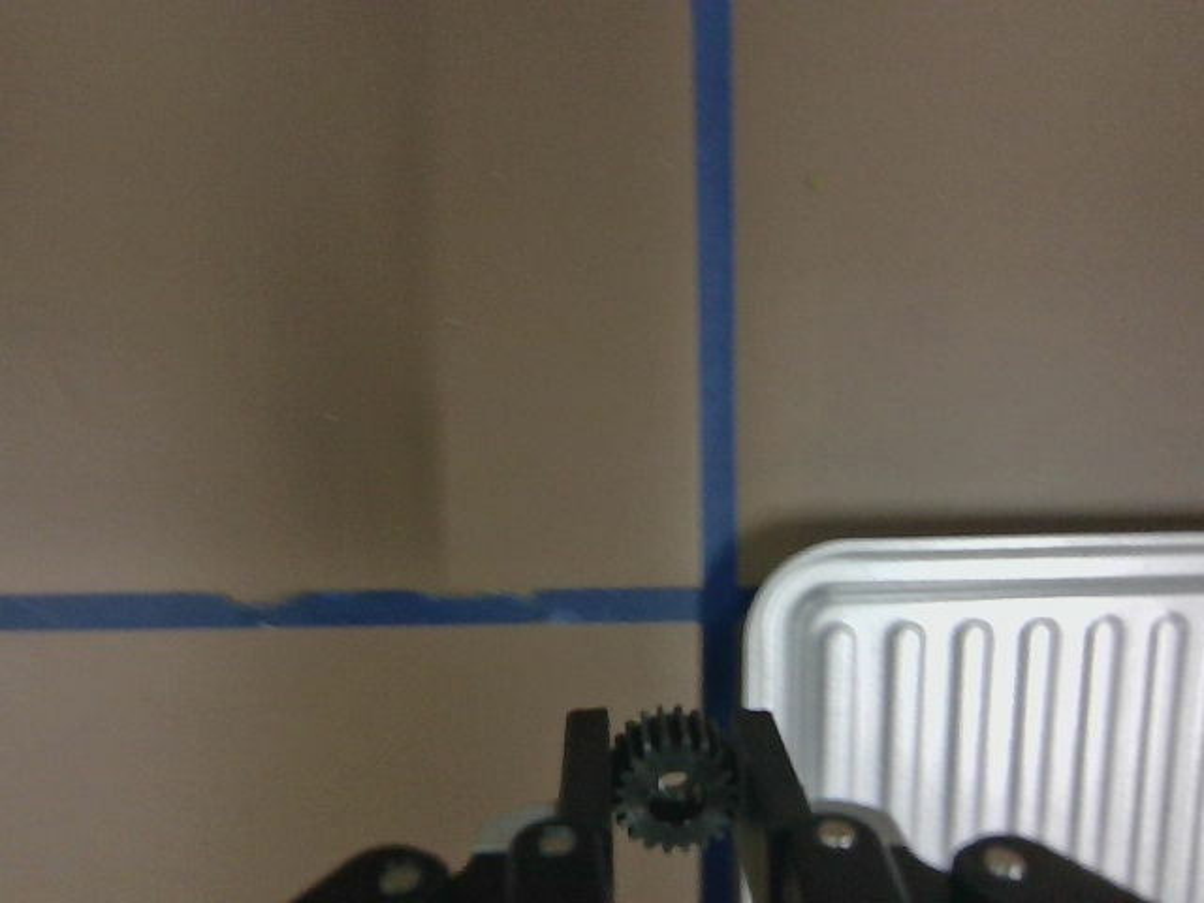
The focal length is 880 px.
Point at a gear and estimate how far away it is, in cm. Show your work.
Pixel: (674, 772)
Opposite edges: (672, 711), (678, 846)
Size in the image = √((678 − 672)² + (846 − 711)²) = 135 px
Physical size ≈ 2.2 cm
Depth = focal length × physical size ÷ size in the image = 880 × 2.2 ÷ 135 = 14.3 cm
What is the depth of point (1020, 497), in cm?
24.9
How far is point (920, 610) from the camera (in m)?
0.248
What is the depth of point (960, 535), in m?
0.249
